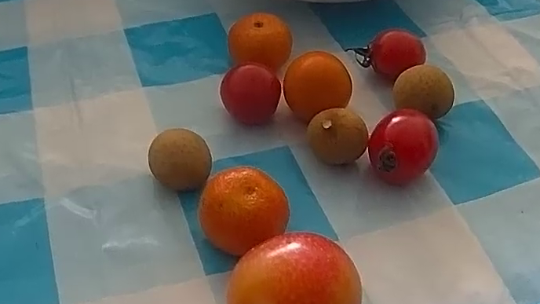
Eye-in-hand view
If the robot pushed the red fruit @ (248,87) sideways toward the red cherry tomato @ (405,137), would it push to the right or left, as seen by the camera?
Right

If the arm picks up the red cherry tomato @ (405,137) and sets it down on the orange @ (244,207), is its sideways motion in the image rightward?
No

